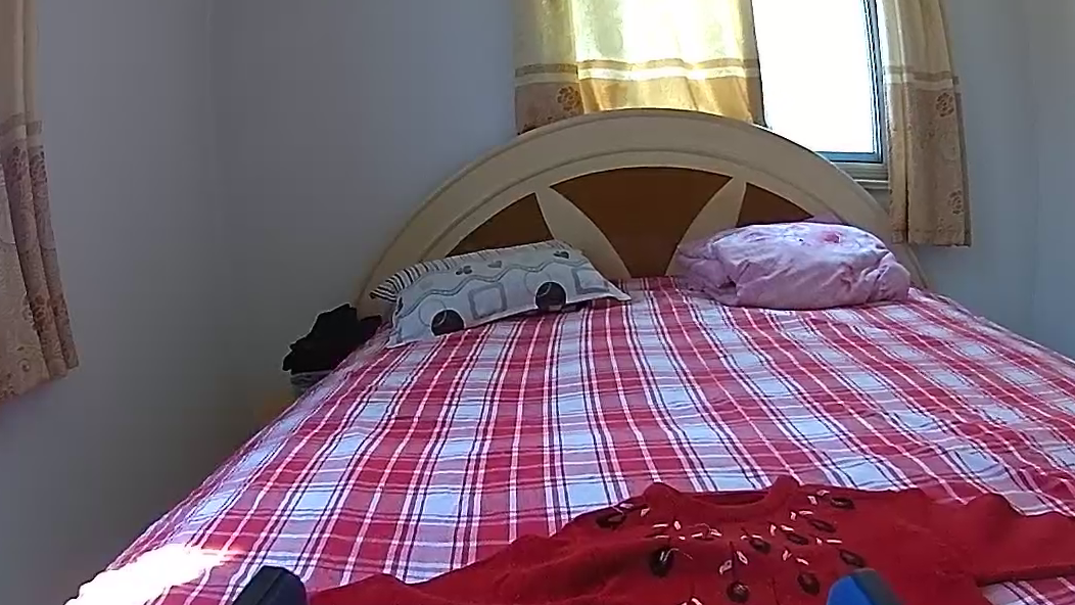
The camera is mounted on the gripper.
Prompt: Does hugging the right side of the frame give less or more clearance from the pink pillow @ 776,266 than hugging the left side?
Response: Less.

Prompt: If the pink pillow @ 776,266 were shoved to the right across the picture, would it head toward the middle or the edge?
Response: The edge.

